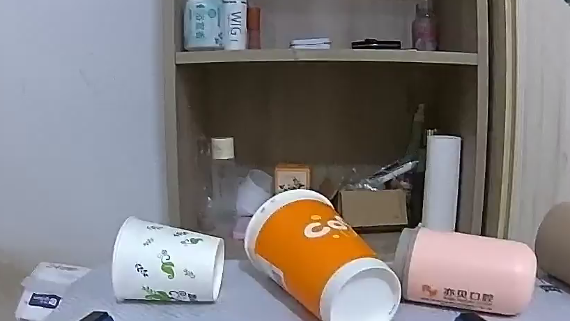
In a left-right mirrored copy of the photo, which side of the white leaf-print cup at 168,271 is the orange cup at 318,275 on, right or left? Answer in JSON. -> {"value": "left"}
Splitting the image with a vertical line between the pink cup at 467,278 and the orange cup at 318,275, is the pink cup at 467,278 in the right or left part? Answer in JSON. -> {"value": "right"}
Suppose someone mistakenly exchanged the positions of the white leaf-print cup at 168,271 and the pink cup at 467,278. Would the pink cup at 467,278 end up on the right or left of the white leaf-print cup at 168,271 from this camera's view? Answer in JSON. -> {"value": "left"}
